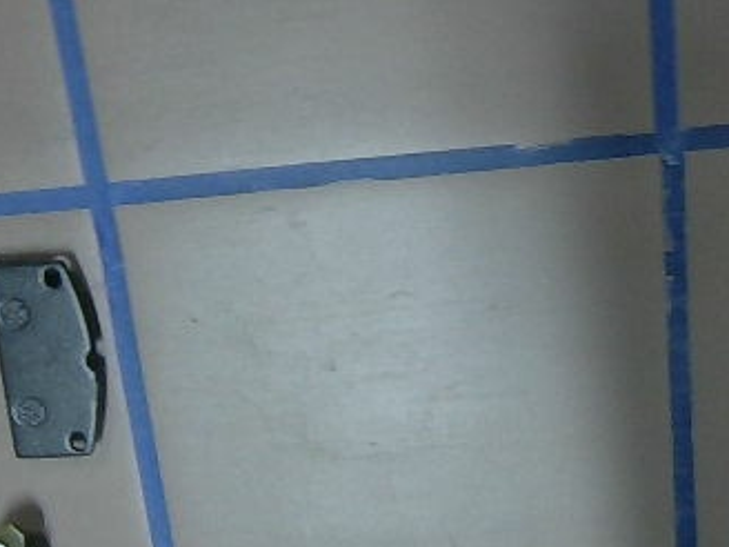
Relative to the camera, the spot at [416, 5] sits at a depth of 16.4 inches.
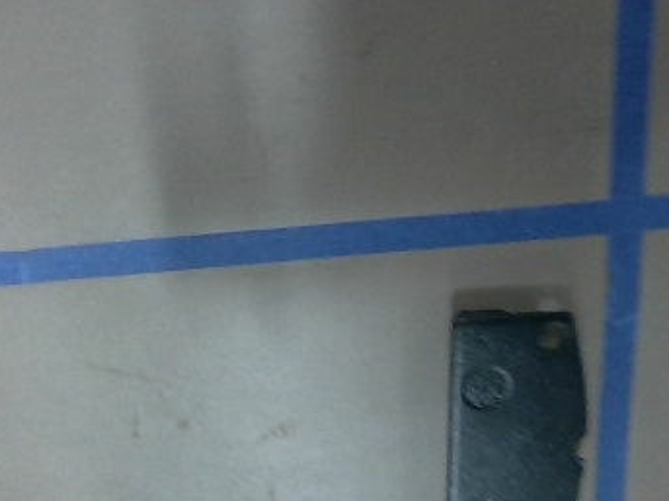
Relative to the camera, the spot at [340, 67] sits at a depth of 9.6 inches.
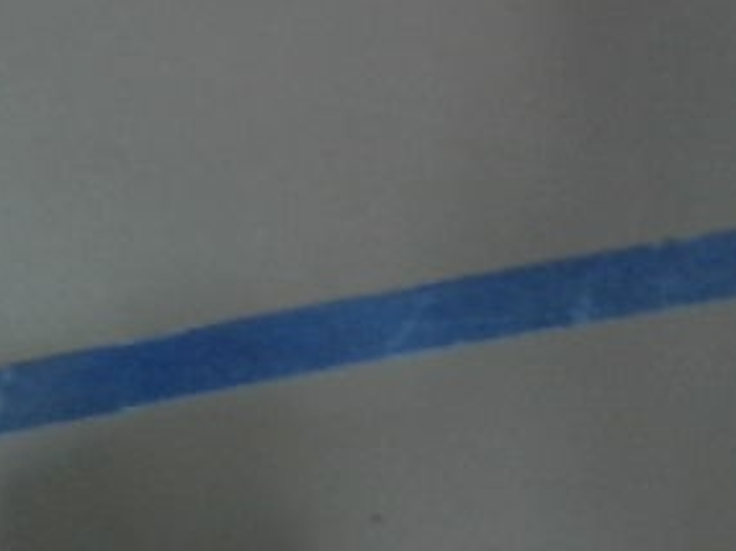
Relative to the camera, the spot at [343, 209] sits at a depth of 6.7 inches.
